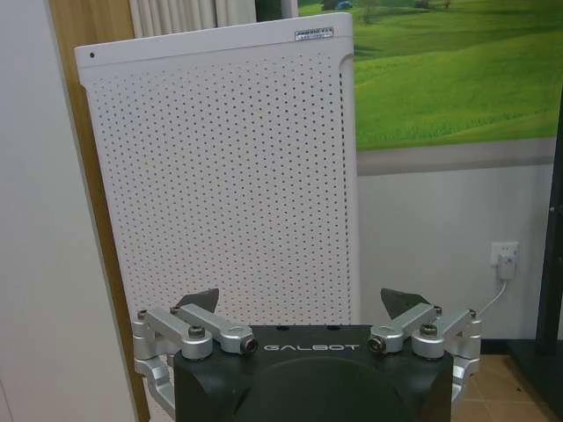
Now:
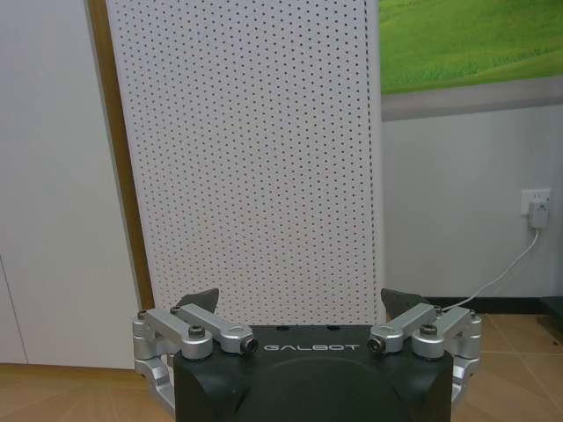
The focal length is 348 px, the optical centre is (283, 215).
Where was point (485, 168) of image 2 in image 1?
[458, 222]
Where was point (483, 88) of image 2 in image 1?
[456, 148]
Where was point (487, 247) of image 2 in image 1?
[459, 294]
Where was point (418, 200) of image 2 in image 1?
[395, 249]
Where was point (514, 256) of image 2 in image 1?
[484, 302]
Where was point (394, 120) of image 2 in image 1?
[372, 175]
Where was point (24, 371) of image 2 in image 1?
out of view
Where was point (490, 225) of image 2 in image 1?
[462, 274]
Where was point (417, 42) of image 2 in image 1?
[394, 102]
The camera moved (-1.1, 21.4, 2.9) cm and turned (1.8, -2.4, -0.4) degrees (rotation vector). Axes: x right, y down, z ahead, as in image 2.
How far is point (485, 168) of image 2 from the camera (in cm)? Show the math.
In image 1: (458, 222)
Lens distortion: small
With the camera's turn undone = (458, 222) rotated by (-1.8, 2.4, 0.4) degrees = (477, 235)
Parallax in y = 235 - 168 = 67 px
Pixels from centre = 235 - 215 = 20 px
Depth = (focal length * move down - pixels from centre * move ahead) / parallax = (348 * 21.4 - 20 * 2.9) / 67 = (7447.2 - 58) / 67 = 7389.2 / 67 = 110.3 cm
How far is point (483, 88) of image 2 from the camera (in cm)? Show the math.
In image 1: (456, 148)
Lens distortion: small
With the camera's turn undone = (456, 148) rotated by (-1.8, 2.4, 0.4) degrees = (474, 159)
Parallax in y = 159 - 88 = 71 px
Pixels from centre = 159 - 215 = -56 px
Depth = (focal length * move down - pixels from centre * move ahead) / parallax = (348 * 21.4 - (-56) * 2.9) / 71 = (7447.2 - (-162.4)) / 71 = 7609.6 / 71 = 107.2 cm
